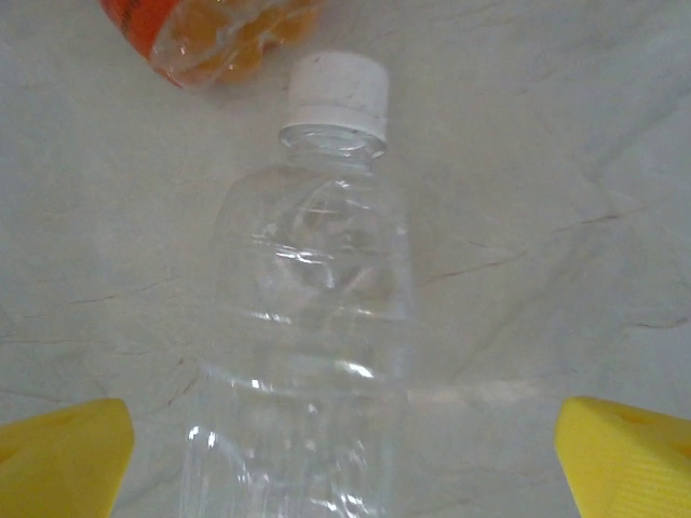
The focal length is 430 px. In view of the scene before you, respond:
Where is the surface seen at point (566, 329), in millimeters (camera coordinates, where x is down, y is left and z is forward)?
(27, -90, 166)

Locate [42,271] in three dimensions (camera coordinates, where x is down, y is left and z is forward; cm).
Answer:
(0.4, 10.9, 15.4)

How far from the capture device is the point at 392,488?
0.583 ft

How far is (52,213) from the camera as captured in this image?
15.0cm

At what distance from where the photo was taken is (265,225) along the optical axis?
6.06 inches

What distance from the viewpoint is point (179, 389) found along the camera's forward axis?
0.165m

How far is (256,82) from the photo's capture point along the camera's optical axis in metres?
0.144

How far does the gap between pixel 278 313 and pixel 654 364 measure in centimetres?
15.3

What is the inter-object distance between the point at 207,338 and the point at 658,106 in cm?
18.5

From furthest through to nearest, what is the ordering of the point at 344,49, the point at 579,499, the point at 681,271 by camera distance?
1. the point at 681,271
2. the point at 344,49
3. the point at 579,499

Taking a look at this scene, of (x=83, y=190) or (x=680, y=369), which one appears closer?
(x=83, y=190)

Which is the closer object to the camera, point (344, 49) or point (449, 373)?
point (344, 49)

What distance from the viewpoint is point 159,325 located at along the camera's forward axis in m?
0.160

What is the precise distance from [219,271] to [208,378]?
0.043 m

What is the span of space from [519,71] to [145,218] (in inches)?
5.59

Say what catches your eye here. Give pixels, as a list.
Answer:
- clear plastic bottle (314, 325)

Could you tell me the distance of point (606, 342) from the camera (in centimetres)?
16.8

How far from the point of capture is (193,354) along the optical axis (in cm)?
16.3
